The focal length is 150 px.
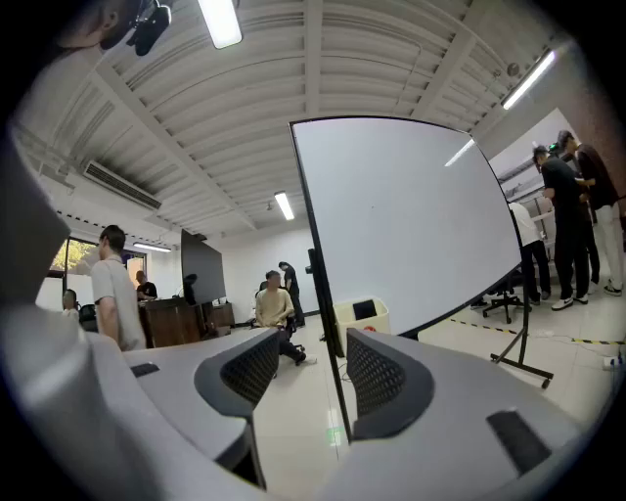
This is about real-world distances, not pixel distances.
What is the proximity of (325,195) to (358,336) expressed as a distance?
0.432 meters

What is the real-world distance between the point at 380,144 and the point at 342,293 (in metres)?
0.583

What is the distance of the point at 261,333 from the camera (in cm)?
9.0

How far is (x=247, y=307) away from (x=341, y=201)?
3857 millimetres

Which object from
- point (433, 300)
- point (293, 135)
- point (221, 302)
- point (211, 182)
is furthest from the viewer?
point (221, 302)

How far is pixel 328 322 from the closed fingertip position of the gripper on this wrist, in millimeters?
322

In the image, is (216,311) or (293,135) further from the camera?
(216,311)

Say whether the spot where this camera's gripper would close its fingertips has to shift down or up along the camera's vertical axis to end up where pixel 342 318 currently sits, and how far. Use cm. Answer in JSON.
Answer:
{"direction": "down", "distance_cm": 10.3}

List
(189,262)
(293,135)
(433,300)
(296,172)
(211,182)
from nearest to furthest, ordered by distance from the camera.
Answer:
1. (433,300)
2. (293,135)
3. (189,262)
4. (211,182)
5. (296,172)

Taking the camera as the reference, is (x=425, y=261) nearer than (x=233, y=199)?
Yes

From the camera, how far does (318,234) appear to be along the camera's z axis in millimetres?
432

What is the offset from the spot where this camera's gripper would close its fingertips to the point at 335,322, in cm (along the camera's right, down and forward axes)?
(6.3, 14.7, 27.7)

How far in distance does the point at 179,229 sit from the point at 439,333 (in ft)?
17.773

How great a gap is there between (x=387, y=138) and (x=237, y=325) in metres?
4.365

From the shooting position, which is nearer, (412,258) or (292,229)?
(412,258)

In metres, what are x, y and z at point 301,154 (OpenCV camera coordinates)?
(-0.047, -0.352, 0.483)

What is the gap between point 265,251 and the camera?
3.795m

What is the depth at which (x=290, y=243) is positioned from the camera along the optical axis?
3888 millimetres

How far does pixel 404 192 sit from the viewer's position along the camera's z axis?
45.1 cm

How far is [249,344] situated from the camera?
2.83 inches

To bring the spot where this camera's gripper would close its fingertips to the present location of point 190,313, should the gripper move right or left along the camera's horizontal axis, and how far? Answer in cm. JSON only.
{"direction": "left", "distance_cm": 135.7}

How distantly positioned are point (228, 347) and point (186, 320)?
75.57 inches

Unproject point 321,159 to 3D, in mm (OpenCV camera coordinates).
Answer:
(24, -321, 477)

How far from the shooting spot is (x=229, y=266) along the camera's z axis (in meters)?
3.650

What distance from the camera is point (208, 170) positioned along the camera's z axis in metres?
1.861

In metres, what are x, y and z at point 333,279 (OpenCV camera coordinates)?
(0.052, 0.081, 0.408)

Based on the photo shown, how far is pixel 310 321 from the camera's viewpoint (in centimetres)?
318.7
